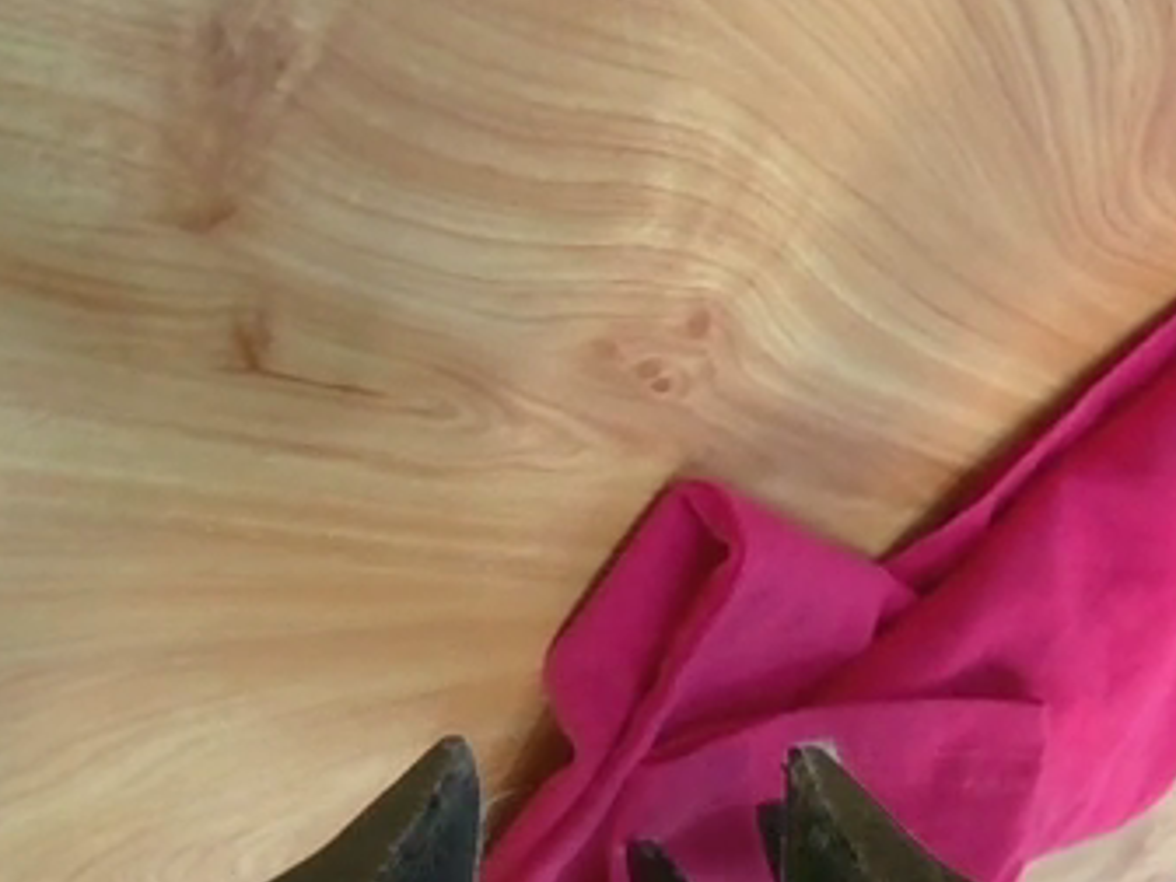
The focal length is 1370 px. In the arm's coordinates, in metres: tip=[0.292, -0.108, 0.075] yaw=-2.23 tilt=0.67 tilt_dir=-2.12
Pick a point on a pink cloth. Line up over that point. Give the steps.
Pink cloth: pixel (1027, 670)
Spot straight below the gripper: (320, 460)
Gap right in the picture ≈ 0.142 m
Gap up in the picture ≈ -0.113 m
Picture right, in the arm's axes = (cos(yaw), sin(yaw)) = (cos(-2.23), sin(-2.23)) = (-0.612, -0.790)
Picture up, in the arm's axes = (-sin(yaw), cos(yaw)) = (0.790, -0.612)
Move = gap right * picture right + gap up * picture up = 0.142 * (-0.612, -0.790) + (-0.113) * (0.790, -0.612) = (-0.176, -0.043) m
Target = tip + move = (0.292, -0.108) + (-0.176, -0.043) = (0.116, -0.151) m
Distance to move = sqrt((-0.176)^2 + (-0.043)^2) = 0.181 m
Already lined up (within 0.02 m)? 0.181 >= 0.02, so no
